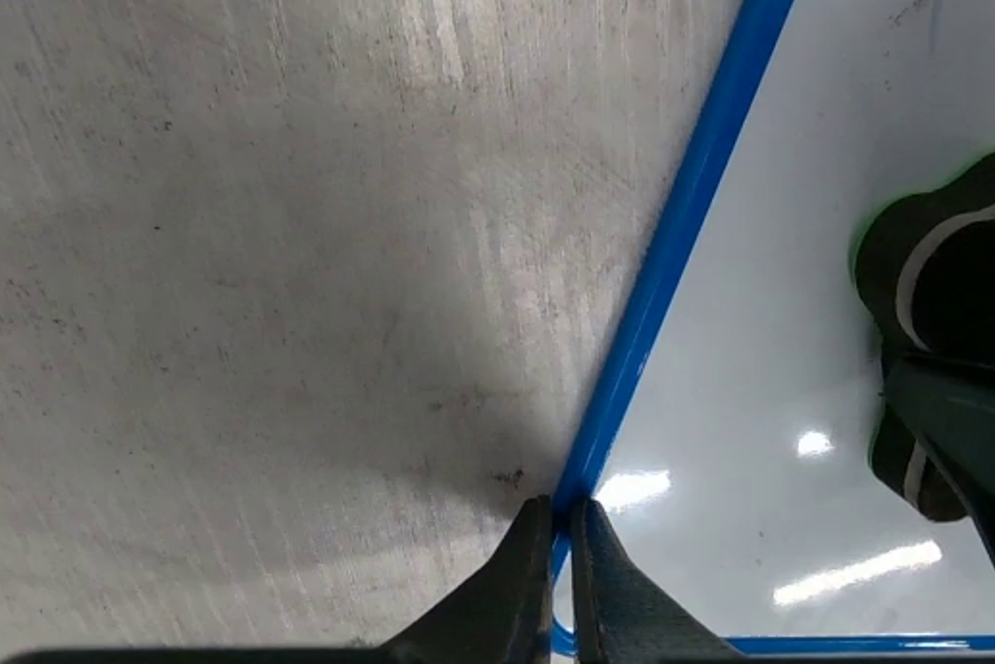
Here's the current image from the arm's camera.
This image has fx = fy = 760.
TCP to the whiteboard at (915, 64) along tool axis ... 0.042 meters.
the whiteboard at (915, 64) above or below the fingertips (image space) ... Above.
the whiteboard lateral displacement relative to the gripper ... 0.063 meters right.
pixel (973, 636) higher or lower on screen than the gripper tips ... Lower.
